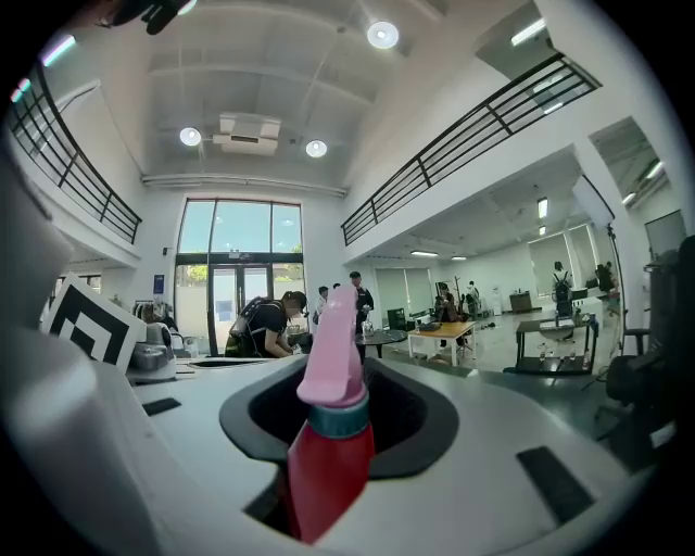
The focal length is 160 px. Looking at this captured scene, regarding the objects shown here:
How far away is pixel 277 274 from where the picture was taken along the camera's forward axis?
3794 mm

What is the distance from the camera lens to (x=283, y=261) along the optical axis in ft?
12.732

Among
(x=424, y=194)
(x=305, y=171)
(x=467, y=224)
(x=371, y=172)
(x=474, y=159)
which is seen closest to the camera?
(x=474, y=159)

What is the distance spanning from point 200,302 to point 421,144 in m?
5.334

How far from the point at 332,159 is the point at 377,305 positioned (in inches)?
171.92

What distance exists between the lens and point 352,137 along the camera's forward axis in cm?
331.9

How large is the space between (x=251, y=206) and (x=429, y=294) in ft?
21.148

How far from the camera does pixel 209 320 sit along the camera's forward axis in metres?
2.958

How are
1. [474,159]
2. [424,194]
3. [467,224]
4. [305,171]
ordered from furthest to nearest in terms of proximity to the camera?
[305,171] > [467,224] > [424,194] > [474,159]

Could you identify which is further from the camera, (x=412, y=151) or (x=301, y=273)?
(x=301, y=273)

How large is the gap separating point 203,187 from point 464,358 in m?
6.721

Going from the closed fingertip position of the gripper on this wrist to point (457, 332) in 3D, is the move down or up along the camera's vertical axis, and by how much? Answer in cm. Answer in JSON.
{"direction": "down", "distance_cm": 74.0}

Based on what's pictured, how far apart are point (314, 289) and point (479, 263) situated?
17.679 ft

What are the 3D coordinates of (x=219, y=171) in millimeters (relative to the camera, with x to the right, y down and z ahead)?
(-3117, -2684, 3046)

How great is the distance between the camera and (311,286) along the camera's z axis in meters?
3.927

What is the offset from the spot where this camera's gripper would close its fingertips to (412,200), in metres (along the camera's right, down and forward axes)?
(1.016, -1.246, 2.146)

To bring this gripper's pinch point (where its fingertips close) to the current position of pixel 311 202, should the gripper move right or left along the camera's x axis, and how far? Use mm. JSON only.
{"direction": "left", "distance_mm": 944}

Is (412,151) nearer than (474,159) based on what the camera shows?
No

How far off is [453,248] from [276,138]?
5.163 m

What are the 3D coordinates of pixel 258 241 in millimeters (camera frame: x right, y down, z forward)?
(-2122, -918, 3711)

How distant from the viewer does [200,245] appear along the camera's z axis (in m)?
3.086

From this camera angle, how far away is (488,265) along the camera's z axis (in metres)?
4.421

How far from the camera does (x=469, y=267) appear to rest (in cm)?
489.6

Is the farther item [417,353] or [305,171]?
[305,171]

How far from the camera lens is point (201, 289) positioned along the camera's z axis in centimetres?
300.5

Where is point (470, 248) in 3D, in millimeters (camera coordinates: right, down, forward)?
(3671, -906, 4099)

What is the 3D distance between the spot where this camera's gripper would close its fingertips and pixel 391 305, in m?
5.074
